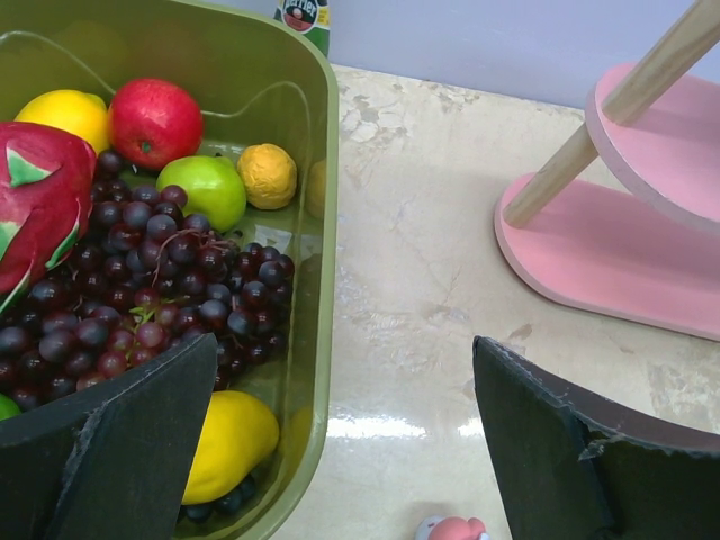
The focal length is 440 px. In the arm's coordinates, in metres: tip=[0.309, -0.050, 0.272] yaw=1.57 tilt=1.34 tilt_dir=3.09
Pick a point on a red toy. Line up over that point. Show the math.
Red toy: pixel (46, 162)
Going straight down, the gripper lands at: (311, 402)
Offset right in the picture ≈ -0.173 m
Offset up in the picture ≈ 0.145 m
Picture right, in the arm's axes = (cos(yaw), sin(yaw)) = (cos(1.57), sin(1.57)) = (0.001, 1.000)
Picture up, in the arm's axes = (-sin(yaw), cos(yaw)) = (-1.000, 0.001)
Move = offset right * picture right + offset up * picture up = -0.173 * (0.001, 1.000) + 0.145 * (-1.000, 0.001) = (-0.145, -0.173) m
New position = tip + move = (0.309, -0.050) + (-0.145, -0.173) = (0.164, -0.223) m
Length of the move = sqrt((-0.145)^2 + (-0.173)^2) = 0.226 m
Lined up already (within 0.02 m)? 0.226 >= 0.02, so no
